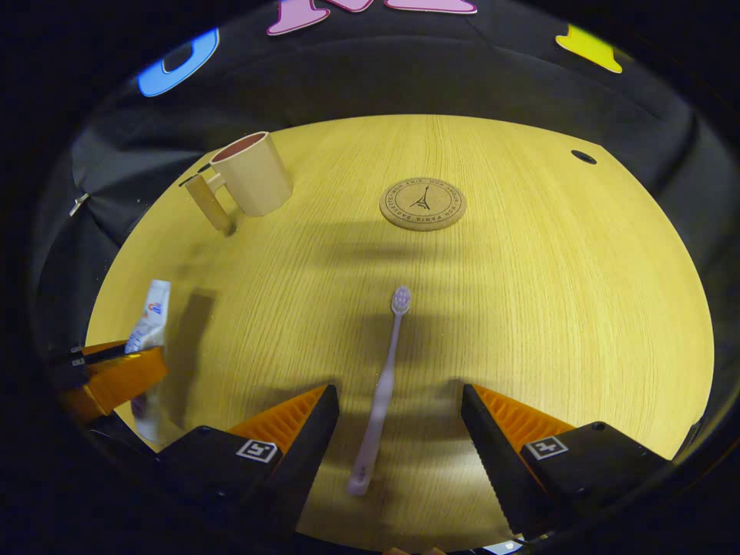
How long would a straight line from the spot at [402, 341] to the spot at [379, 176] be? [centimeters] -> That's roughly 23.7 cm.
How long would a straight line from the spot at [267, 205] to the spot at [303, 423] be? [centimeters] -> That's roughly 27.9 cm.
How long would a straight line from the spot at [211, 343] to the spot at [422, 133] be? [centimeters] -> That's roughly 46.5 cm.
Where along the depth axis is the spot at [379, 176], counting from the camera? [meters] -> 0.298 m from the camera.
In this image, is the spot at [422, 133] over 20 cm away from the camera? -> Yes.
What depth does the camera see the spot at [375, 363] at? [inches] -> Roughly 6.6 in.
